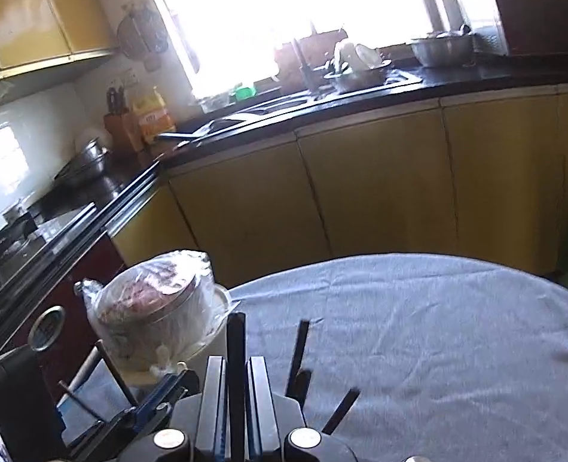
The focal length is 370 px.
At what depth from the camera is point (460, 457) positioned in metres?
0.272

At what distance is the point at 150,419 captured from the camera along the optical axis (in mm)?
198

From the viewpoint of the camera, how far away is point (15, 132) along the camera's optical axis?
1119 millimetres

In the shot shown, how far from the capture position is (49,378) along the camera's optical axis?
519 mm

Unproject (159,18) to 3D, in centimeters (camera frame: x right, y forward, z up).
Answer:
(-50.3, 136.2, 95.7)

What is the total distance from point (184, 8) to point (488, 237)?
4.985 ft

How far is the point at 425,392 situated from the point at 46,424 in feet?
1.189

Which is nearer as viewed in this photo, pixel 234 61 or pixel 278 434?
pixel 278 434

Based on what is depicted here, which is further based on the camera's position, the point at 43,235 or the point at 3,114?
the point at 3,114

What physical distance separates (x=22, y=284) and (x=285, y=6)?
56.71 inches

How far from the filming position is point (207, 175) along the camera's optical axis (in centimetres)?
109.5

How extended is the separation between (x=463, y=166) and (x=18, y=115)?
160.2 cm

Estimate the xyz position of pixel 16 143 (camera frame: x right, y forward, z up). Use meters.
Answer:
(-1.009, 1.116, 0.373)

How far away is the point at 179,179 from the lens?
1.111m

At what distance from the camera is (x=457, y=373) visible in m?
0.360

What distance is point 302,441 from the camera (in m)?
0.074

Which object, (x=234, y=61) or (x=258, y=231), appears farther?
(x=234, y=61)
